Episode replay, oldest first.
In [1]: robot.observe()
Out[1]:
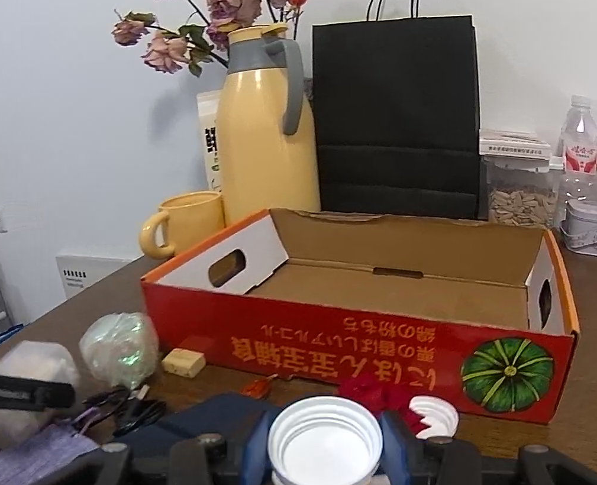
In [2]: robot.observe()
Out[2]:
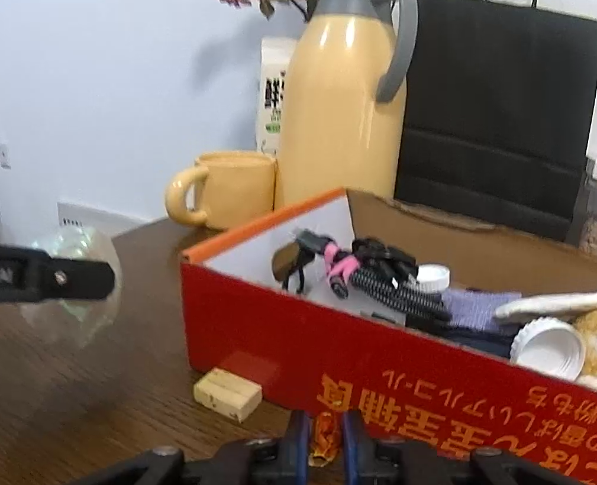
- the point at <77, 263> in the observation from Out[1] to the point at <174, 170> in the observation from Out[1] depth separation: 27.3cm
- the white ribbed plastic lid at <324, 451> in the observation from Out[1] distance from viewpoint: 11.4cm
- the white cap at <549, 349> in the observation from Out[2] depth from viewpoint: 19.1cm
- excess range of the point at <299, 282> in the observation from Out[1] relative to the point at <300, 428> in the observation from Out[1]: 37.7cm
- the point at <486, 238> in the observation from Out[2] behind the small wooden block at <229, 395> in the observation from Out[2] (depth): 14.6cm
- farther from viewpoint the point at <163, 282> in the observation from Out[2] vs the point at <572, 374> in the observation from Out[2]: the point at <163, 282> in the observation from Out[2]
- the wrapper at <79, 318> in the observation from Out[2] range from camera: 18.8cm
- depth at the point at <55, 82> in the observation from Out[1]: 107.2cm
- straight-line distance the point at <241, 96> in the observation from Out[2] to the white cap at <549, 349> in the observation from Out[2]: 72.2cm
